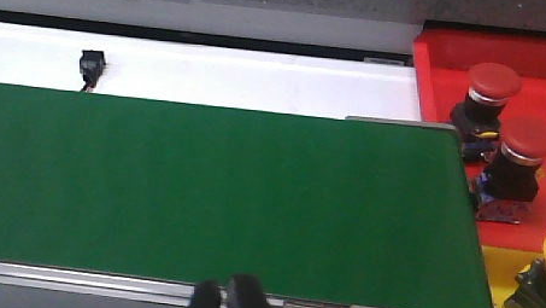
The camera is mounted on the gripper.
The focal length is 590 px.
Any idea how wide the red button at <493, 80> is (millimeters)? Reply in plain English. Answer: For the red button at <493, 80>, the width is 35 mm.
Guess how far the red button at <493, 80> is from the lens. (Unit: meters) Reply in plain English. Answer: The red button at <493, 80> has a depth from the camera of 0.432 m.
